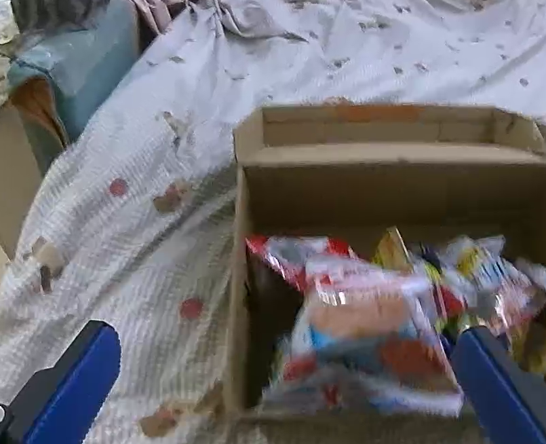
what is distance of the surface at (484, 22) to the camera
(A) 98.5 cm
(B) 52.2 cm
(A) 98.5 cm
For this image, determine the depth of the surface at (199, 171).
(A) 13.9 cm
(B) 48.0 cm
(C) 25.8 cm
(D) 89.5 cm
(B) 48.0 cm
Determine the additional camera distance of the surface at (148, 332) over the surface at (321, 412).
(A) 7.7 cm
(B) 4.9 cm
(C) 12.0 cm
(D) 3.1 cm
(C) 12.0 cm
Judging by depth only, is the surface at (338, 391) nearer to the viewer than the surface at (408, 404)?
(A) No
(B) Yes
(A) No
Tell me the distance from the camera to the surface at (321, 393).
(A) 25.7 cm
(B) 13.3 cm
(A) 25.7 cm
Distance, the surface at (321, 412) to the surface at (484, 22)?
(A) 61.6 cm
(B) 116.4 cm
(B) 116.4 cm
